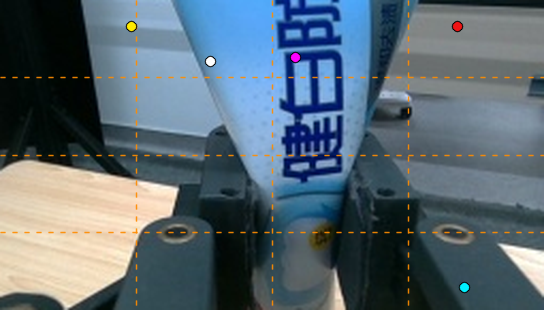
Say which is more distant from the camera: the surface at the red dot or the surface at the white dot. surface at the red dot
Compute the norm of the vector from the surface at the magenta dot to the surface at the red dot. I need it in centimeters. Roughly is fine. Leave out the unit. 143
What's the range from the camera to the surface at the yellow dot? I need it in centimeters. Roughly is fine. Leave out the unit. 161
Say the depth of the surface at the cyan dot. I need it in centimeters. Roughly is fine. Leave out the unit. 6
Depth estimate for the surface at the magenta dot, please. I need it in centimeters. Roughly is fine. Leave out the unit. 8
